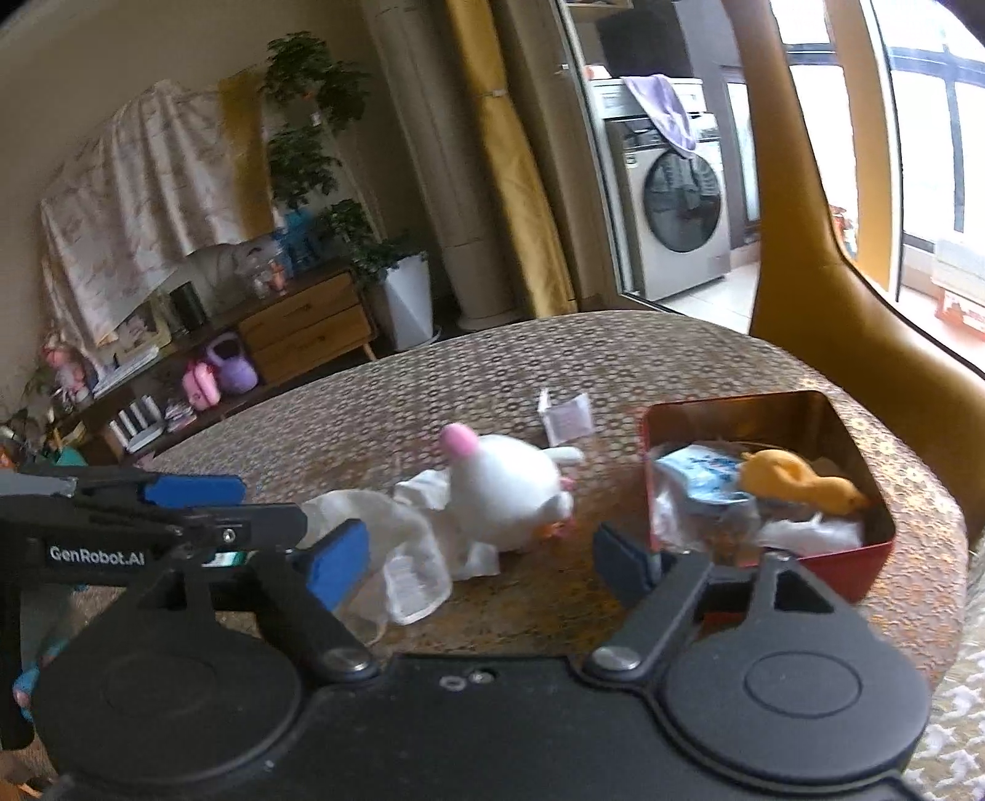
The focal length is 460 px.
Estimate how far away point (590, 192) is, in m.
1.449
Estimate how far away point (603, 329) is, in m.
0.634
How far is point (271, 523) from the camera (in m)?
0.172
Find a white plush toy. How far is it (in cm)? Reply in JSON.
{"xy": [508, 488], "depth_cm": 32.4}
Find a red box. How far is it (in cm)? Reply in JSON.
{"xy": [801, 424], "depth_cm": 33.2}
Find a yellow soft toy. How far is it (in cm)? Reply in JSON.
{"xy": [774, 474], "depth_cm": 27.9}
